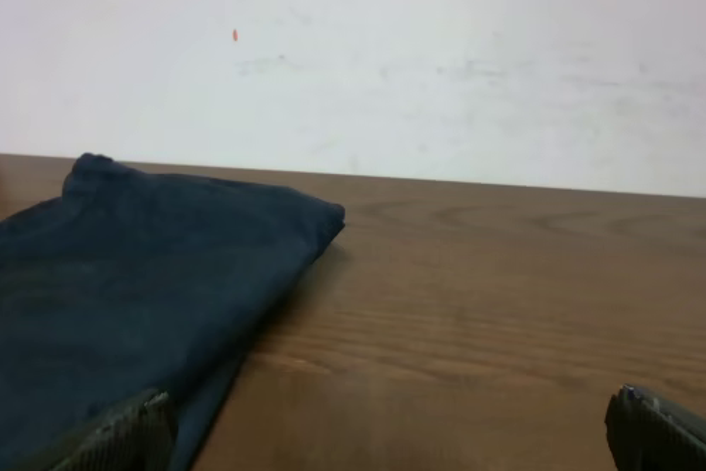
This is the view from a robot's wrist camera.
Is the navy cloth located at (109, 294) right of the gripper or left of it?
left

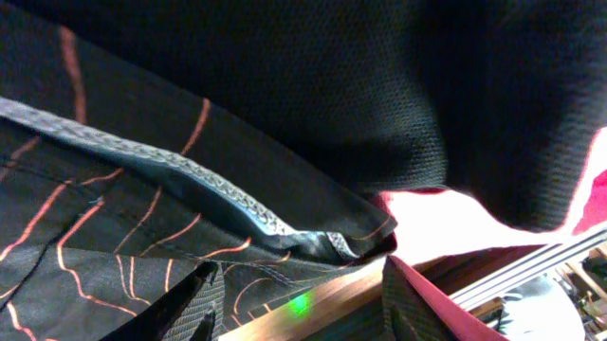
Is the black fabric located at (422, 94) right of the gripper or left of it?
right

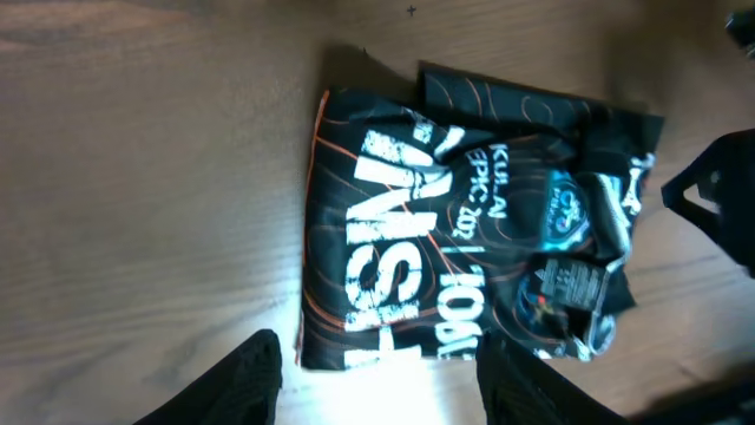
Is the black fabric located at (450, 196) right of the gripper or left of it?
right

